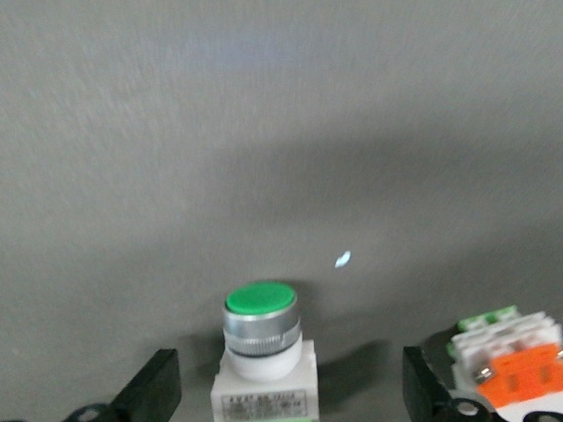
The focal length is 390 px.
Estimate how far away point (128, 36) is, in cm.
12.6
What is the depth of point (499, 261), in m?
0.153
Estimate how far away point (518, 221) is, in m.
0.149
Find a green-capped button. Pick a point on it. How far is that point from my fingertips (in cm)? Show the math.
Where the fingertips would meet: pixel (292, 373), depth ≈ 16.4 cm
Green-capped button: pixel (261, 297), depth ≈ 13.8 cm
Forward = object depth − fingertip depth = 13.8 − 16.4 = -2.6 cm
Right of the fingertips ≈ -0.9 cm
Down from the fingertips ≈ -3.7 cm
Straight-line distance = √(forward² + right² + down²) = √((-2.6)² + (-0.9)² + (-3.7)²) = 4.6 cm
